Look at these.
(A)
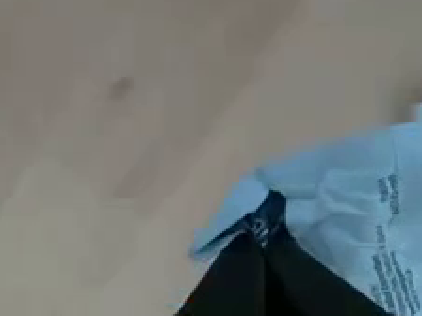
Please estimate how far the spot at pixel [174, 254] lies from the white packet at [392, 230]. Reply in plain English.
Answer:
Around 132 millimetres, point to point.
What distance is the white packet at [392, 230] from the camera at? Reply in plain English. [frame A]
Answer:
Approximately 107 millimetres.
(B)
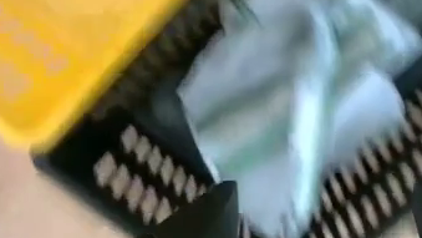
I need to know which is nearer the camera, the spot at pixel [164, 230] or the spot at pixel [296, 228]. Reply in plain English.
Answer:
Going with the spot at pixel [164, 230].
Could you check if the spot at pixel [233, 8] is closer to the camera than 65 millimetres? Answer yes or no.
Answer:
no
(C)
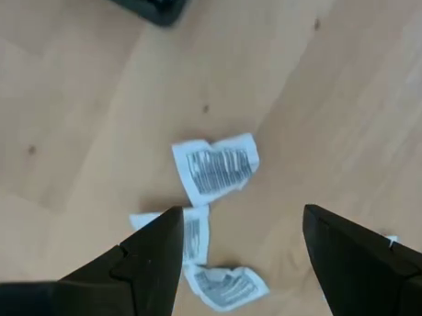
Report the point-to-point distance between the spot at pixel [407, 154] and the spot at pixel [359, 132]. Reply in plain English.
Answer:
Just about 39 millimetres.
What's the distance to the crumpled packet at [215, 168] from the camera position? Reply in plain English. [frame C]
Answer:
Around 199 millimetres.
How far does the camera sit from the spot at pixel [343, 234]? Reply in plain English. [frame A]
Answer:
The depth is 105 millimetres.
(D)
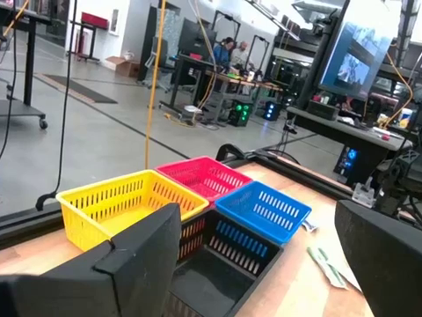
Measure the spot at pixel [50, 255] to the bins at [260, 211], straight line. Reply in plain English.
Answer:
Around 325 millimetres.
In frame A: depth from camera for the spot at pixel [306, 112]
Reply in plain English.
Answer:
Close to 204 millimetres.
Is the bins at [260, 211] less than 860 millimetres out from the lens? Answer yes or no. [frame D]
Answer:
yes
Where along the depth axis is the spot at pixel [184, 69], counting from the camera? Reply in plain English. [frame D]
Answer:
4025 millimetres or so.
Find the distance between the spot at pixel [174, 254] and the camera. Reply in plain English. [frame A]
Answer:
I'd say 228 millimetres.
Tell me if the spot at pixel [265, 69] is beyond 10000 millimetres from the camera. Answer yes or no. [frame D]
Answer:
no
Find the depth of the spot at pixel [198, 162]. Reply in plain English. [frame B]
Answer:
Looks like 179 millimetres.
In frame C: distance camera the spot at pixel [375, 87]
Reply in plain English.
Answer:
Around 193 millimetres.
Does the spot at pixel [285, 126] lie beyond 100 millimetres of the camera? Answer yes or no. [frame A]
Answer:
yes
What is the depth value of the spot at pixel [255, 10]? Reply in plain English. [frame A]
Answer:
Close to 187 millimetres.
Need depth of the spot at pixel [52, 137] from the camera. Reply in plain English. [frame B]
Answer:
Roughly 130 millimetres.
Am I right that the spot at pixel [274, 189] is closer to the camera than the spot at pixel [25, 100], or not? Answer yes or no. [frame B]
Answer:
no
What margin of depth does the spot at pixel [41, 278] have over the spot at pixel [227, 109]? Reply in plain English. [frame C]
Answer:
Approximately 32 millimetres.
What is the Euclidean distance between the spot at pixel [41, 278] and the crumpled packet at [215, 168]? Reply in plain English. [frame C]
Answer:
Roughly 163 millimetres.
